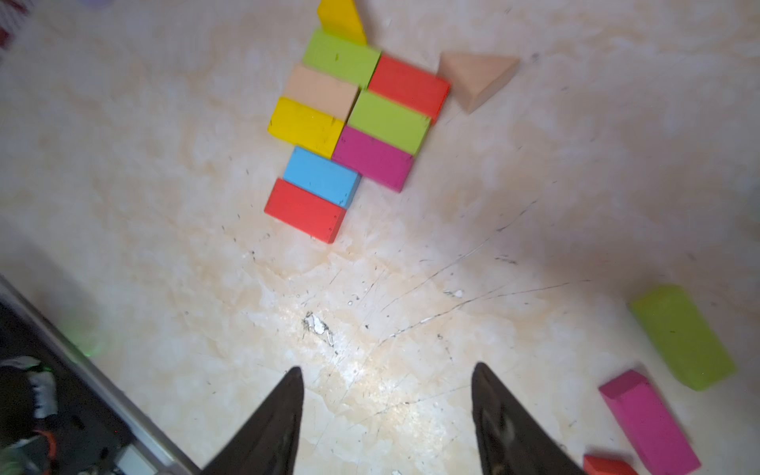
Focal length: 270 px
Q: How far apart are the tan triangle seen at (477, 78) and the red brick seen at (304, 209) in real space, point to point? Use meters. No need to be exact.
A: 0.16
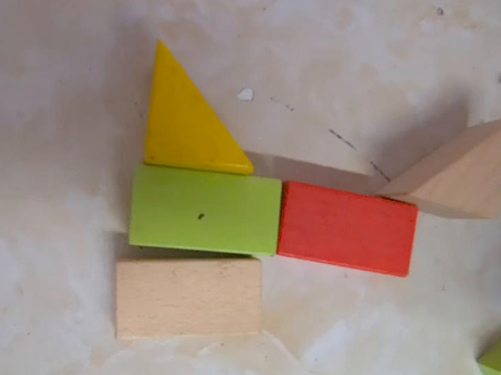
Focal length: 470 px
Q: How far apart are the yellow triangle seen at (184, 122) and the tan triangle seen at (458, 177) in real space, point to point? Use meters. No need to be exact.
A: 0.11
